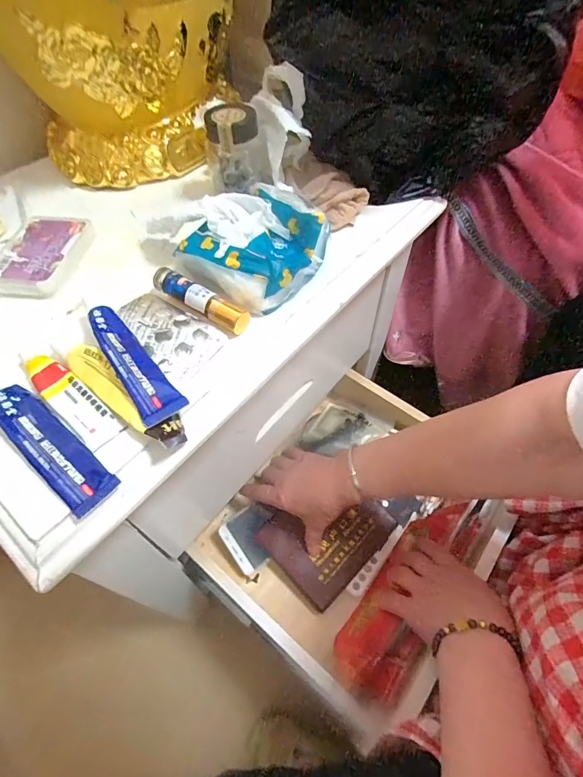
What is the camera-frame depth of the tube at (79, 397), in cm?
26.0
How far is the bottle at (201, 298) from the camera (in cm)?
30.2
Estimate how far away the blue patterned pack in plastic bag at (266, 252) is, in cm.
31.6
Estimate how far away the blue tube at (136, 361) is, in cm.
26.4
